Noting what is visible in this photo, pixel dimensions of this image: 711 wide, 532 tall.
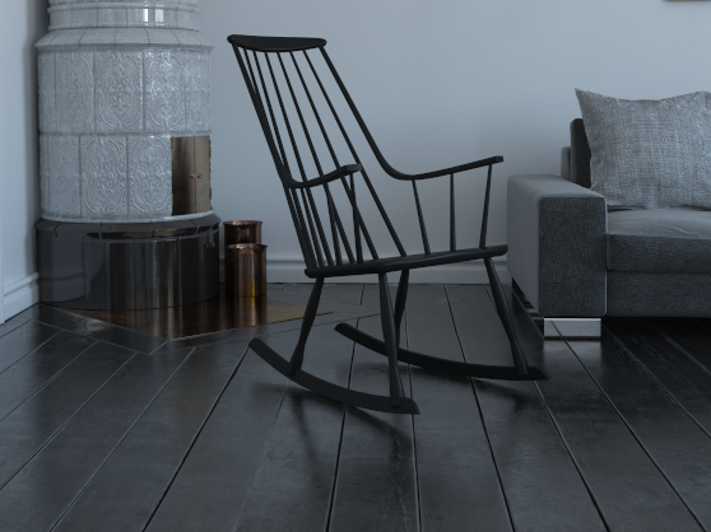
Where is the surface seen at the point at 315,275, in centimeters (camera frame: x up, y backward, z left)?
(-2, -307, 11)

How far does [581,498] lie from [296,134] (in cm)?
286

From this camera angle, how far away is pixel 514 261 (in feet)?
14.7

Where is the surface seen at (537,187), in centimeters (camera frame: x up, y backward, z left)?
(28, -404, -65)

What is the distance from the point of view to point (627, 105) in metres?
4.28

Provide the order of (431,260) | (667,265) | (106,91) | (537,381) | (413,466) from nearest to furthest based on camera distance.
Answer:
(413,466), (431,260), (537,381), (667,265), (106,91)

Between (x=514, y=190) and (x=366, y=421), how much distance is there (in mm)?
1866

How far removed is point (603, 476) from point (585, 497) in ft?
0.44

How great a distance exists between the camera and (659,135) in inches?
165

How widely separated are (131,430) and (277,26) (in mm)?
2531

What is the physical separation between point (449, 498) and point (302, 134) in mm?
2805

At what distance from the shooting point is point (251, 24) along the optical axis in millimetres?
4818

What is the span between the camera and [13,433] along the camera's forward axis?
2.72 metres

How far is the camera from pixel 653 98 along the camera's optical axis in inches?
190

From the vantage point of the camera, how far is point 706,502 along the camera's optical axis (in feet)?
7.56

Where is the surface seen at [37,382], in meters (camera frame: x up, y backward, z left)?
(-0.33, -3.21, 0.91)

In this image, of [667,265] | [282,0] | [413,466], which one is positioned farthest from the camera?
[282,0]

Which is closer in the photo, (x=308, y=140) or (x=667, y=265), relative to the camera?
(x=308, y=140)

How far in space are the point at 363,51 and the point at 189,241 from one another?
1162mm

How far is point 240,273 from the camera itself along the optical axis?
4597mm

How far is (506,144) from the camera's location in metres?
4.86

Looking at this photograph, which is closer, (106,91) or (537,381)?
(537,381)

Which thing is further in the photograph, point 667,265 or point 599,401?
point 667,265
